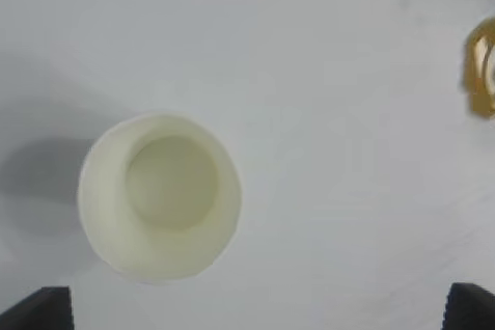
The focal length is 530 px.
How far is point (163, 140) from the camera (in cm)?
30.7
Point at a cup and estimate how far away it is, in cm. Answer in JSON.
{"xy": [159, 189], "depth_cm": 31.7}
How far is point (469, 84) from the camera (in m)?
0.344
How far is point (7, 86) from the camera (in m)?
0.308
